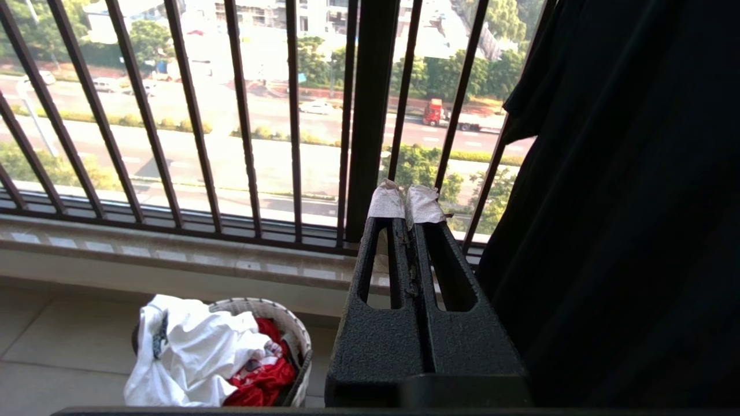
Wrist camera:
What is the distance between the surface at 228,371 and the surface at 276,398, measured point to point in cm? 11.3 centimetres
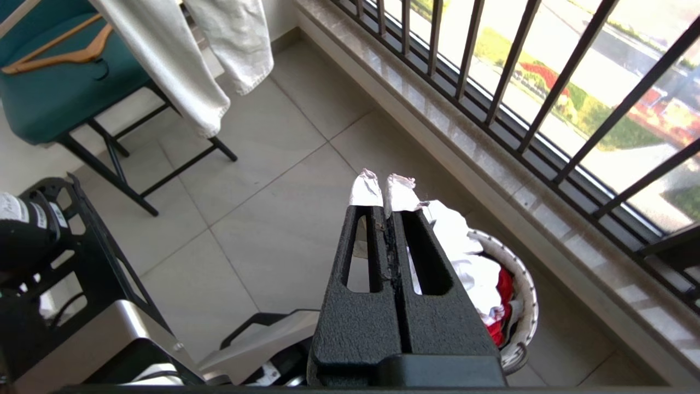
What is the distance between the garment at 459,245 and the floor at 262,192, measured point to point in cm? 74.8 centimetres
